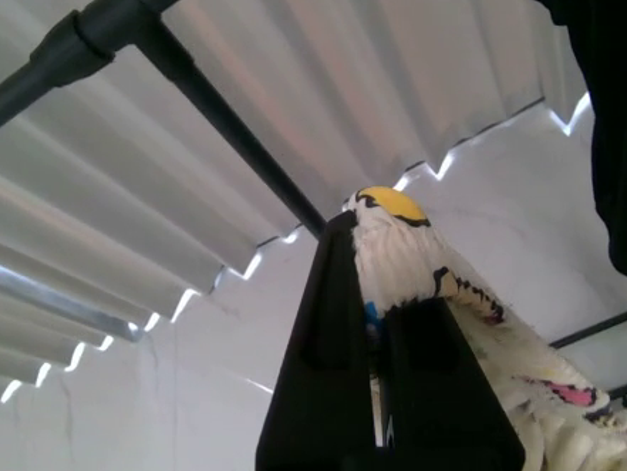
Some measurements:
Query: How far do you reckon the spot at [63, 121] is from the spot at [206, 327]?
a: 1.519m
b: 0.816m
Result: b: 0.816m
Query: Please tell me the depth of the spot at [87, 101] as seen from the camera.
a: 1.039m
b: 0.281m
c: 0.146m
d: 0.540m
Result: a: 1.039m
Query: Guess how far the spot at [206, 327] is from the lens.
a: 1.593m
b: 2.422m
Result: a: 1.593m
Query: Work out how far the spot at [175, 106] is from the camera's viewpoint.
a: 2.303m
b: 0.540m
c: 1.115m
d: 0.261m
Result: c: 1.115m
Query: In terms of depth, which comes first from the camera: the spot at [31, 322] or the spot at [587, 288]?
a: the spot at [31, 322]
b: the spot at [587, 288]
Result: b: the spot at [587, 288]
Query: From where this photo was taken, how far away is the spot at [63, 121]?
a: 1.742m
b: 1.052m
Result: b: 1.052m
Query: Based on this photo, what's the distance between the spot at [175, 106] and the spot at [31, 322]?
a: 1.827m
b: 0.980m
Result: b: 0.980m
